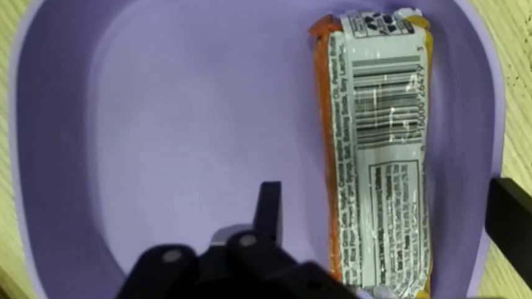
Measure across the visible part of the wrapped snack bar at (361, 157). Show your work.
Actual size ≈ 3.6 cm
Opposite edges: (327, 160), (425, 152)
Size in pixels = √((425 − 327)² + (160 − 152)²) = 98 px
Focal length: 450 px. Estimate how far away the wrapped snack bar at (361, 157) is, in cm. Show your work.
Distance = focal length × actual size / size in pixels = 450 × 3.6 / 98 = 16.5 cm
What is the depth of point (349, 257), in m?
0.17
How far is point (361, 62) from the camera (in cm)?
15.7
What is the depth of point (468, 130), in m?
0.17
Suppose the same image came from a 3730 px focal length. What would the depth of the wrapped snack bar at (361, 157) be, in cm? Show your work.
Distance = focal length × actual size / size in pixels = 3730 × 3.6 / 98 = 137.0 cm
